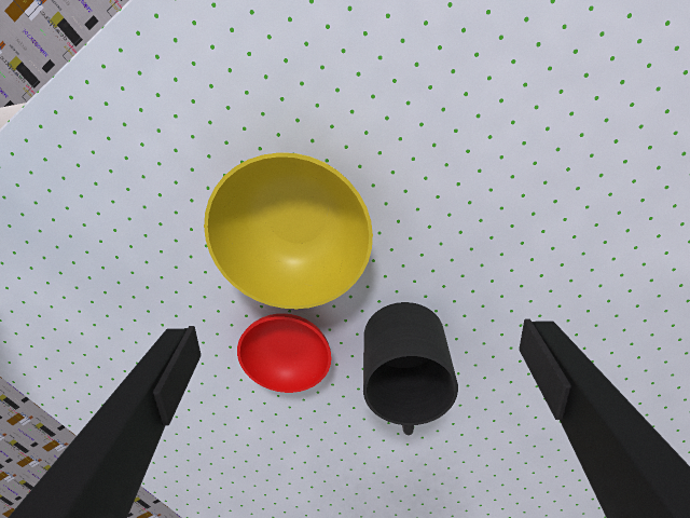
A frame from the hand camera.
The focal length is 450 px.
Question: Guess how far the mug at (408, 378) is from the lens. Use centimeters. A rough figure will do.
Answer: 45 cm

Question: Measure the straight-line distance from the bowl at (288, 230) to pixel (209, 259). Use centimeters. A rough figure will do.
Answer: 8 cm

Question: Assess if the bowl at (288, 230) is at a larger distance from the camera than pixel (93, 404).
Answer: no

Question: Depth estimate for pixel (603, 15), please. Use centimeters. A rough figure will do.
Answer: 32 cm

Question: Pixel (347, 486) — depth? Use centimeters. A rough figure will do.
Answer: 55 cm

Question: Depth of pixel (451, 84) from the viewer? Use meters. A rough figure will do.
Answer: 0.34 m

